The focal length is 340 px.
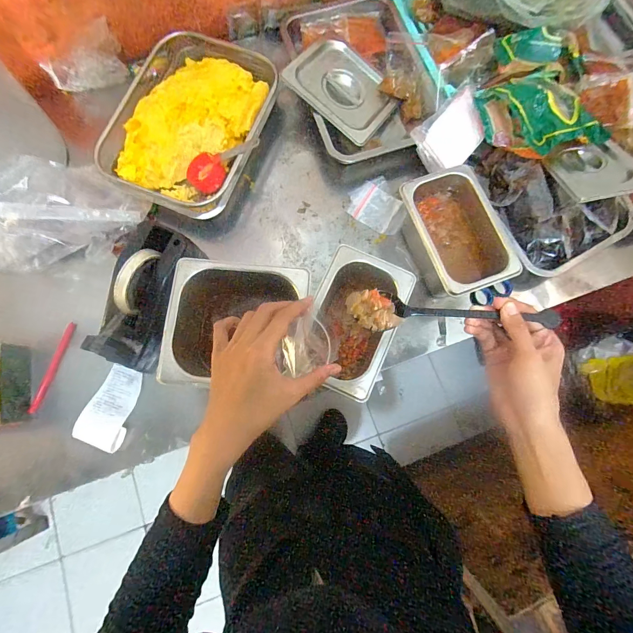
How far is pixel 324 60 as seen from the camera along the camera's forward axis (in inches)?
22.57

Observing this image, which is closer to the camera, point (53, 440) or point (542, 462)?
point (542, 462)

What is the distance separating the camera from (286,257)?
0.546 meters

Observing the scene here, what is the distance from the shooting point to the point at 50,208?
0.480 metres

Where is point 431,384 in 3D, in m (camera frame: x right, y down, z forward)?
(0.448, 0.265, 1.330)

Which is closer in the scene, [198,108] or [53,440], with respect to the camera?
[53,440]

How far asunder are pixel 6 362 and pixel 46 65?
47.7 cm

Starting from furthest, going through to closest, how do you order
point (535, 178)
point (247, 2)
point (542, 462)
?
point (247, 2) > point (535, 178) > point (542, 462)

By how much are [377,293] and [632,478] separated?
3.135 feet

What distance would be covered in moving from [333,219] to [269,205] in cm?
11.2

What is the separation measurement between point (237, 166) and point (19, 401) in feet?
1.480

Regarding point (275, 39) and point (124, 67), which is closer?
point (124, 67)

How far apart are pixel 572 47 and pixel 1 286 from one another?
0.937 meters

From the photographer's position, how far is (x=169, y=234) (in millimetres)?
448

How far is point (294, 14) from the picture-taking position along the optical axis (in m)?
0.604

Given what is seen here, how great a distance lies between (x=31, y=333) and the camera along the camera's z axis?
51.3 centimetres

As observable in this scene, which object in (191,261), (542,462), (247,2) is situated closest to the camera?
(542,462)

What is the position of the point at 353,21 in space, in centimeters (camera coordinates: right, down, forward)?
(6.6, -52.4, 60.5)

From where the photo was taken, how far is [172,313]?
0.429 metres

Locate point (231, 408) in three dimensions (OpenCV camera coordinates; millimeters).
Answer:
(-73, 79, 294)

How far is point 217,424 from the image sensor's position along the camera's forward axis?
0.296 metres

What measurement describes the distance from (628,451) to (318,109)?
1.078 meters

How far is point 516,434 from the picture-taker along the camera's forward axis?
0.320 meters
